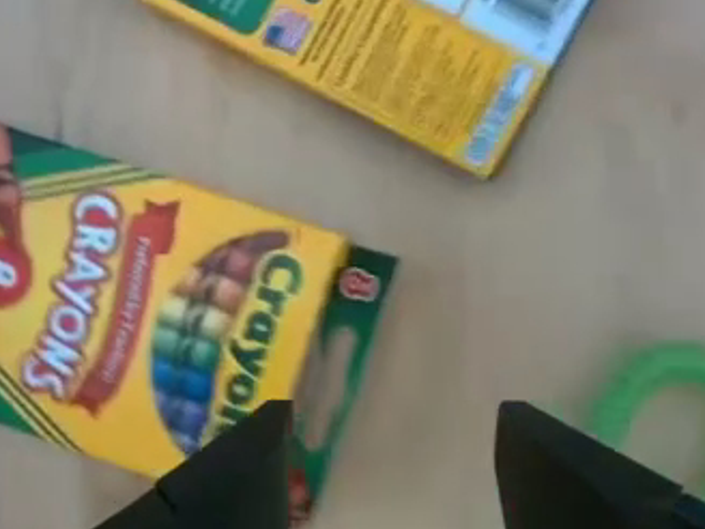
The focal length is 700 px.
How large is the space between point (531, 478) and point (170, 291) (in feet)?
0.347

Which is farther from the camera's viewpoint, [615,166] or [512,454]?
[615,166]

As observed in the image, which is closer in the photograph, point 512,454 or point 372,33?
point 512,454

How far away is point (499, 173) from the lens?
0.581ft

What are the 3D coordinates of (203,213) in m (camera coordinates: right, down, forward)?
(-0.036, -0.012, 0.169)

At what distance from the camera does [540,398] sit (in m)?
0.175

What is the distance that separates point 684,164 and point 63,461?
0.575 ft

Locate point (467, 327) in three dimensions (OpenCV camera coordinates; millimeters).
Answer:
(29, 16, 176)

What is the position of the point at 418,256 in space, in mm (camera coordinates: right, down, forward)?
(16, -2, 177)

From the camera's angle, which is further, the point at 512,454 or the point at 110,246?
the point at 110,246

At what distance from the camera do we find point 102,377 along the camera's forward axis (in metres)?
0.167

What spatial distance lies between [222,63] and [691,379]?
142 millimetres

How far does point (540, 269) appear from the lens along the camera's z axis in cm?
17.6

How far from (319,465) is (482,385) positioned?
0.149ft

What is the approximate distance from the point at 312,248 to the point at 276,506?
0.091 m

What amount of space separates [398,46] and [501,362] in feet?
0.265

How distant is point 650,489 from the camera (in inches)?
2.94

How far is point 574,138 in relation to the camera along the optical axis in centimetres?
17.8

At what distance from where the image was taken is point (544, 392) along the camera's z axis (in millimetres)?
175

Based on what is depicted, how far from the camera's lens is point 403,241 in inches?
6.97

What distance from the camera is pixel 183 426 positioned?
166mm
